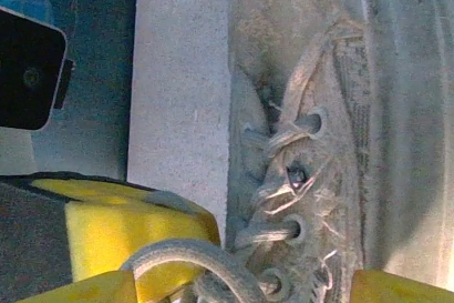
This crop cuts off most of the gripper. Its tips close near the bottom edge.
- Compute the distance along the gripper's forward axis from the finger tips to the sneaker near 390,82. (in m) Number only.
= 0.026
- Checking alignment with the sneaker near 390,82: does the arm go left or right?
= right
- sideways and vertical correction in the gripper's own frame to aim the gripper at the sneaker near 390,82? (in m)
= 0.034 to the right; 0.038 up
